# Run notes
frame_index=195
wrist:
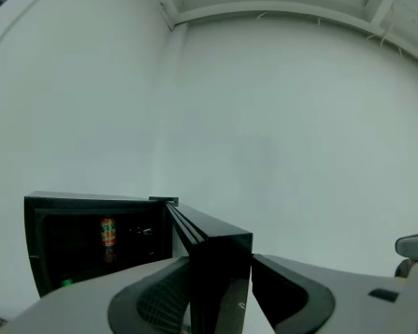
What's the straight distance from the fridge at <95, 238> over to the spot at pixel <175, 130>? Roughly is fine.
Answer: approximately 75 centimetres
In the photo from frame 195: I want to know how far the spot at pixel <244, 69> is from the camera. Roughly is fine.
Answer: approximately 88 centimetres
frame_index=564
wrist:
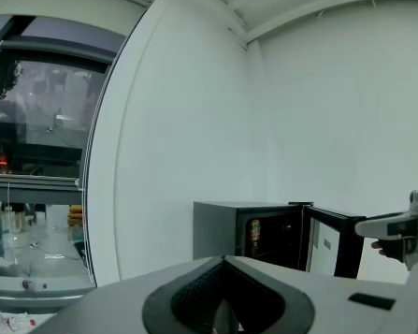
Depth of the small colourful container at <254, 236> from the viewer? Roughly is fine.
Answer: approximately 57 centimetres
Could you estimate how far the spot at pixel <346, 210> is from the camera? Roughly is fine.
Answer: approximately 59 centimetres
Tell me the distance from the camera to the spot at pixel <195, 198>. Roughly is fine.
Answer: approximately 71 centimetres
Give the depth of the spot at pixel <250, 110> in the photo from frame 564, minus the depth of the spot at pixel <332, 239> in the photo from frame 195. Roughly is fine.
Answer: 60 centimetres
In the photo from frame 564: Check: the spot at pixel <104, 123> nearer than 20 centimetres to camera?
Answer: no
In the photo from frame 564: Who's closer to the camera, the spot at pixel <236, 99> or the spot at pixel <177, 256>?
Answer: the spot at pixel <177, 256>
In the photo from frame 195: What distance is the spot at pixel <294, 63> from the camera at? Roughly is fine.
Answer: approximately 79 centimetres
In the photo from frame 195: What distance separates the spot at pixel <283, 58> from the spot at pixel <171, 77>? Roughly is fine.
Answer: approximately 82 centimetres
